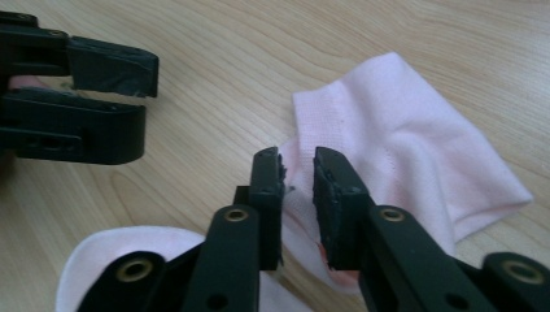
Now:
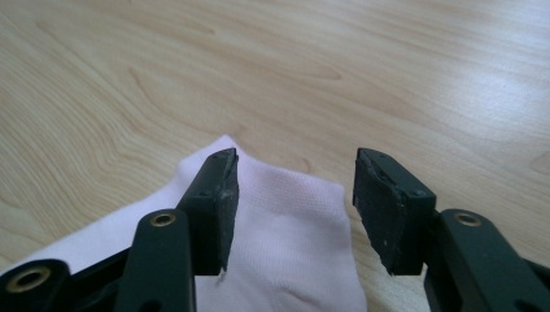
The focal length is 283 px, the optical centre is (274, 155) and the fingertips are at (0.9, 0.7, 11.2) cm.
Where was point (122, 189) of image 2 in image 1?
[438, 45]
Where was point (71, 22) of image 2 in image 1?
out of view
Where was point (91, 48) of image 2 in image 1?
out of view
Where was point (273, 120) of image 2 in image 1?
out of view
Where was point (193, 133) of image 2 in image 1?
[492, 1]
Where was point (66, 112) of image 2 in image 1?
out of view
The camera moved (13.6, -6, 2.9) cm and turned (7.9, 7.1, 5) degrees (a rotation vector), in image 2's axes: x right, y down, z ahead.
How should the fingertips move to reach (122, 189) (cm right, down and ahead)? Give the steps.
Match in image 1: (438, 45)
Lens distortion: small
Without the rotation = (438, 45) rotated by (-7.9, -7.1, -5) degrees = (381, 82)
Shift in x = 381 - 122 = 259 px
Pixels from centre = 381 - 274 = 107 px
Depth = (focal length * move right - pixels from centre * move ahead) / shift = (283 * 13.6 - 107 * 2.9) / 259 = (3848.8 - 310.3) / 259 = 3538.5 / 259 = 13.7 cm
Right of the camera = (x - centre x) * depth / focal length = (122 - 274) * 13.7 / 283 = -7.4 cm
Down from the camera = (y - centre y) * depth / focal length = (189 - 155) * 13.7 / 283 = 1.6 cm
From the fingertips = (right, down, depth) - fingertips = (-7.4, 1.6, 13.7) - (0.9, 0.7, 11.2) = (-8.3, 0.9, 2.5) cm
Would closing now pinch that exact spot? no
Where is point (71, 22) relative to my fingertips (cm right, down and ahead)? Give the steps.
Match in image 1: out of view, so can't triangulate
Estimated depth: about 22.2 cm
Right of the camera: about -16.1 cm
Down from the camera: about -10.5 cm
From the fingertips = (right, down, depth) - fingertips = (-16.1, -10.5, 22.2) - (0.9, 0.7, 11.2) = (-17.0, -11.2, 11.0) cm
Would closing now pinch that exact spot? no
